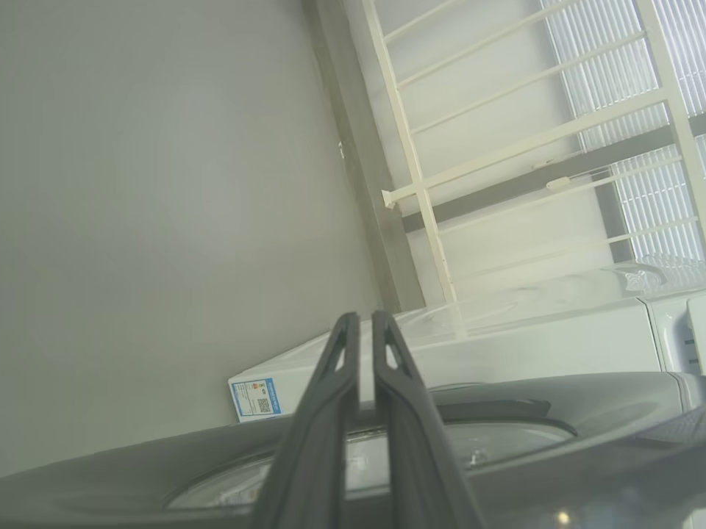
[INFO] the point at column 135, row 314 z-depth: 60.0 cm.
[INFO] the point at column 163, row 400 camera distance: 59.4 cm.
[INFO] the point at column 549, row 42 distance from lens: 105.7 cm.
